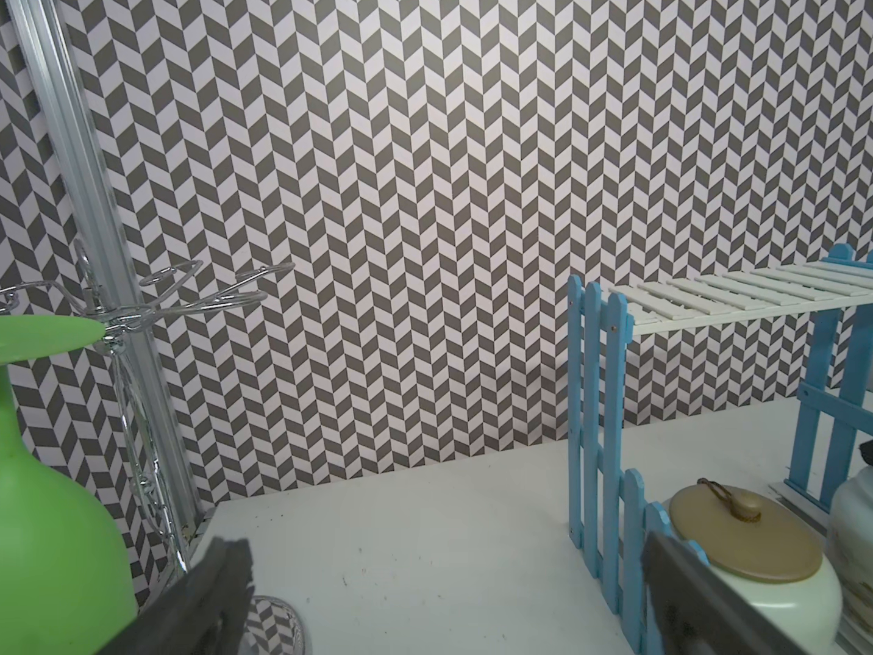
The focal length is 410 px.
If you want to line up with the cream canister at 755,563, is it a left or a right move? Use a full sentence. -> With respect to the fingers, the cream canister at 755,563 is located on the right.
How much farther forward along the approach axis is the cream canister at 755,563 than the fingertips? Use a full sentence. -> The forward distance from the fingertips along the tool axis to the cream canister at 755,563 is 12.6 cm.
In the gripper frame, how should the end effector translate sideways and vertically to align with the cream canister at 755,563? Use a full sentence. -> To center the cream canister at 755,563 on the tool axis, the gripper moves 24.3 cm to the right and 19.9 cm down.
